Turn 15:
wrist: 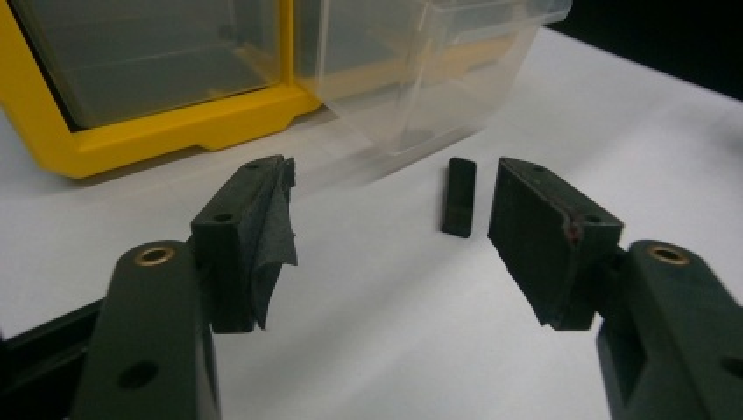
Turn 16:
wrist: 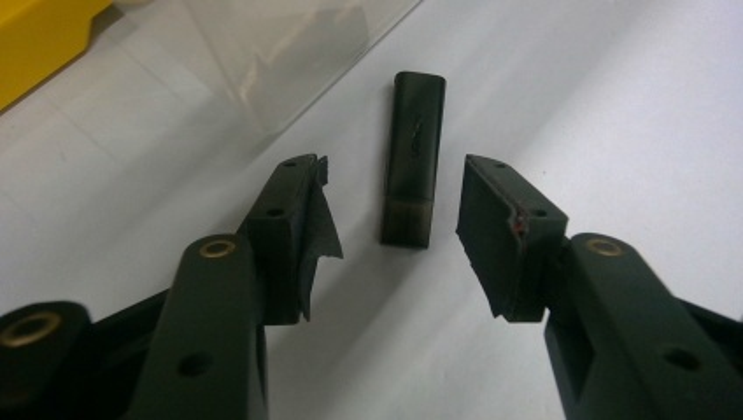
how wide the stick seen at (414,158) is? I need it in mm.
16 mm
